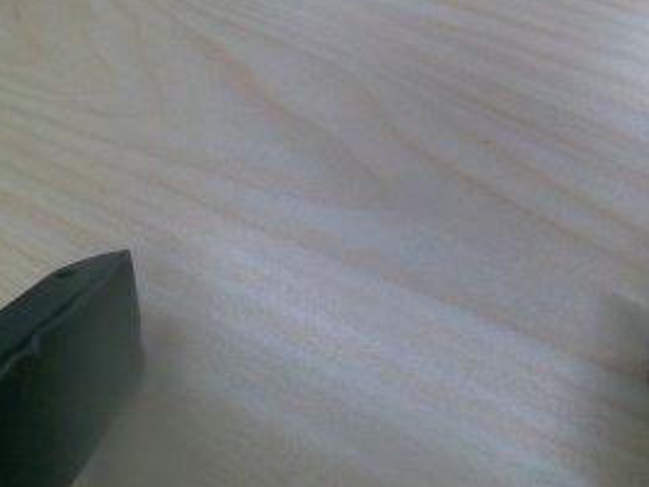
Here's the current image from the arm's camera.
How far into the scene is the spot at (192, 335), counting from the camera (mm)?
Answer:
102 millimeters
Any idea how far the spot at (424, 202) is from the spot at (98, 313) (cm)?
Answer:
6.7 centimeters
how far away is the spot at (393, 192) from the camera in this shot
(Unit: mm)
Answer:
113 millimeters
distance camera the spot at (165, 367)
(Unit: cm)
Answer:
9.9 centimeters
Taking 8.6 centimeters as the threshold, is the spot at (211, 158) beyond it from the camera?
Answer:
Yes
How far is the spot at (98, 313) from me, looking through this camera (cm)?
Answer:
7.5 centimeters
